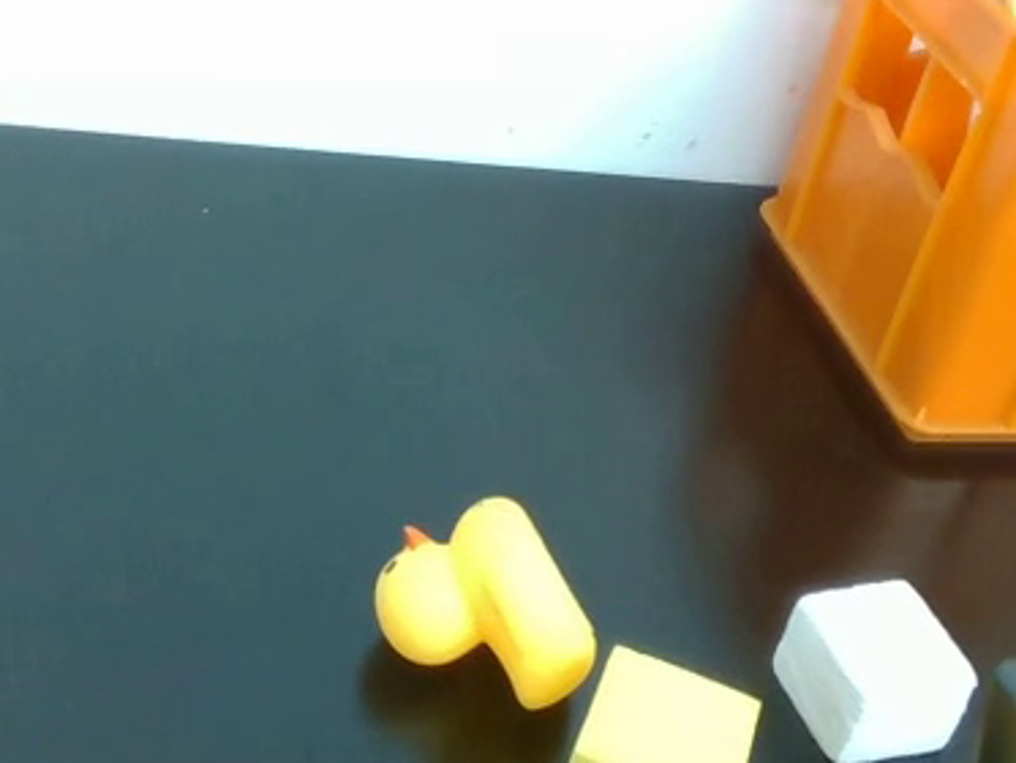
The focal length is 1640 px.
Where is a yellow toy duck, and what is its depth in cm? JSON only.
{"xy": [486, 587], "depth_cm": 39.5}
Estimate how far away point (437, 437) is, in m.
0.491
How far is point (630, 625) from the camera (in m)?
0.443
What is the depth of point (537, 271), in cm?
57.8
